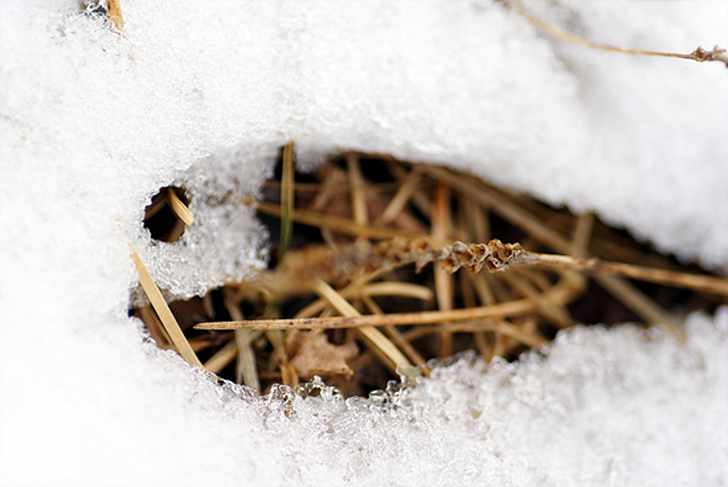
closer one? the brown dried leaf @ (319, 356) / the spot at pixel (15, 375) spot at pixel (15, 375)
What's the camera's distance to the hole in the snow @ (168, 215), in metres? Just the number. 0.111
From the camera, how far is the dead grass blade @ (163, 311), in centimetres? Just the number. 10.5
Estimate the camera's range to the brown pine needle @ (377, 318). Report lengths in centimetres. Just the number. 11.8
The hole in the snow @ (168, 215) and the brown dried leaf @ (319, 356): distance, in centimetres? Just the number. 3.5
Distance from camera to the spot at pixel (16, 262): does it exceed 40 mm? Yes
